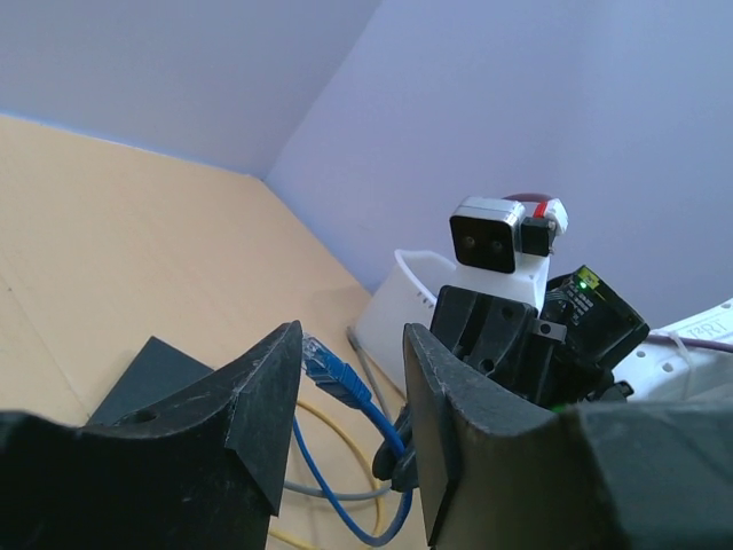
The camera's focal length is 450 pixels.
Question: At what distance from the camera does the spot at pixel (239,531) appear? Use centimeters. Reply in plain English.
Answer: The spot at pixel (239,531) sits 8.1 centimeters from the camera.

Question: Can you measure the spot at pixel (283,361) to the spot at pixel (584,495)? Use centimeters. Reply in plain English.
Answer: The spot at pixel (283,361) and the spot at pixel (584,495) are 9.6 centimeters apart.

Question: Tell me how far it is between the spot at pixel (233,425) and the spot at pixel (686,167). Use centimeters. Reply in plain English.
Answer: The segment joining the spot at pixel (233,425) and the spot at pixel (686,167) has a length of 81.2 centimeters.

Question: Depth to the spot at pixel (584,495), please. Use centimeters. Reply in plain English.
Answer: The z-distance from the camera to the spot at pixel (584,495) is 3.3 centimeters.

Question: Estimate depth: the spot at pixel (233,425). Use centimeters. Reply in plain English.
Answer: The range from the camera to the spot at pixel (233,425) is 7.7 centimeters.

